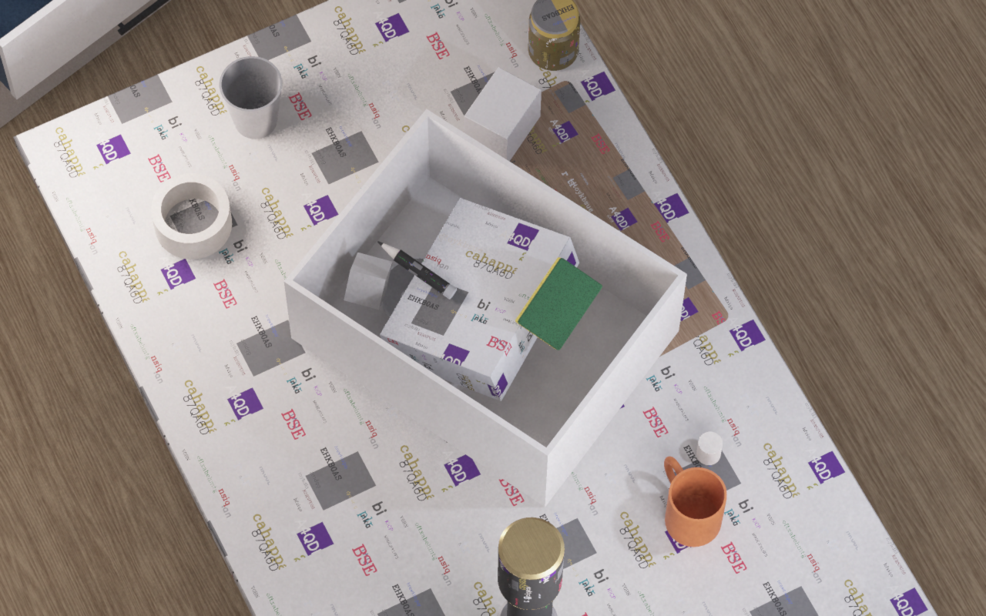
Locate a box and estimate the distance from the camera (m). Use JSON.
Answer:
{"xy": [482, 300], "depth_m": 3.828}

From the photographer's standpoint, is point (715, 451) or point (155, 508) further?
point (155, 508)

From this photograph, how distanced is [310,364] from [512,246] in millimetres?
308

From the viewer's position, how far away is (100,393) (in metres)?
4.65

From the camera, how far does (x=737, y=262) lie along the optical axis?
15.572 feet

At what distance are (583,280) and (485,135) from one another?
0.32 meters

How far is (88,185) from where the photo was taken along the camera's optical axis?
4035 mm

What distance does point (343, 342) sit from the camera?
382.9 cm

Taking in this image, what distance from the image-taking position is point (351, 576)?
3.81m

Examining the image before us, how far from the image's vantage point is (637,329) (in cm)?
376.3

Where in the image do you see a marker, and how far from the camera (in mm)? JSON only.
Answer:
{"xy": [420, 271], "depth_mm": 3829}

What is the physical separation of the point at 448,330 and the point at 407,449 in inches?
6.75

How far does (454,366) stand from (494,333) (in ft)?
0.21

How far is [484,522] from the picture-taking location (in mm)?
3837

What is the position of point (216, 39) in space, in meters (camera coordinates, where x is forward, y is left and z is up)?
(4.910, 0.445, 0.431)

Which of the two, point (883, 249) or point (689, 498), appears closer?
point (689, 498)

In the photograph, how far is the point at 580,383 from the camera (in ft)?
12.84

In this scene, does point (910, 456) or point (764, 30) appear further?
point (764, 30)

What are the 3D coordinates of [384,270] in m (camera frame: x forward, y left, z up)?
(3.886, 0.139, 0.047)
